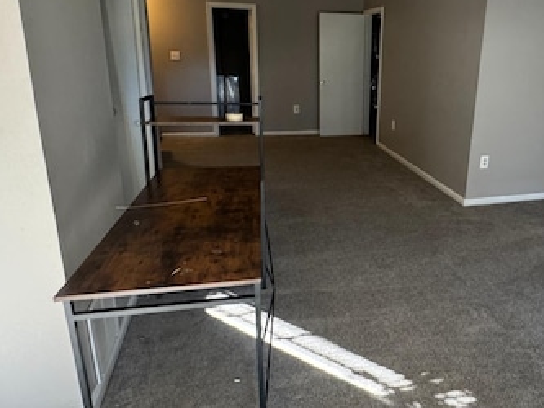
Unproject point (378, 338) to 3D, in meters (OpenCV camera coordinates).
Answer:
(0.56, 0.67, 2.02)

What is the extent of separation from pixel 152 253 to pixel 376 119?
4815 millimetres

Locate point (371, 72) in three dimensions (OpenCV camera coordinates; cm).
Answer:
(164, -213, 608)

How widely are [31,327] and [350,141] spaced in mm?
5056

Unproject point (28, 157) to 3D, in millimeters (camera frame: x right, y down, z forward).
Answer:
(-729, -162, 1457)

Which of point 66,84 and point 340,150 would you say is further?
point 340,150

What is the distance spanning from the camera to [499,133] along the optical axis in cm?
326

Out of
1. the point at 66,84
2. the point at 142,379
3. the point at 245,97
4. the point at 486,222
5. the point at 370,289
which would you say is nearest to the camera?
the point at 66,84

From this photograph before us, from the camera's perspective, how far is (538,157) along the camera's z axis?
3.37m

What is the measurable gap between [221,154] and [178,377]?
3.87 meters

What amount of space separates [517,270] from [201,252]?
6.87 ft

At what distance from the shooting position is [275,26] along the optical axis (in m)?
6.04

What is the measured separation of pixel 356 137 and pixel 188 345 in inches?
189

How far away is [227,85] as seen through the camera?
22.7 feet

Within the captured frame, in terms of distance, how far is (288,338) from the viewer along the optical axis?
2.11 m

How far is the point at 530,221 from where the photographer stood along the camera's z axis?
3093 millimetres

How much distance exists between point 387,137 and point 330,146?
920 mm

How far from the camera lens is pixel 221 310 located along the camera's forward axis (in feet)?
7.92

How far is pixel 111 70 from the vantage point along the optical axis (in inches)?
111

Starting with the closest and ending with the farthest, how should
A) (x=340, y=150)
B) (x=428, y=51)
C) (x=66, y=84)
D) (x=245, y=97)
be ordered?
(x=66, y=84), (x=428, y=51), (x=340, y=150), (x=245, y=97)

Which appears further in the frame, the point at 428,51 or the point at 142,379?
the point at 428,51

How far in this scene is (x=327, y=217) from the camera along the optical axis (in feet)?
11.3
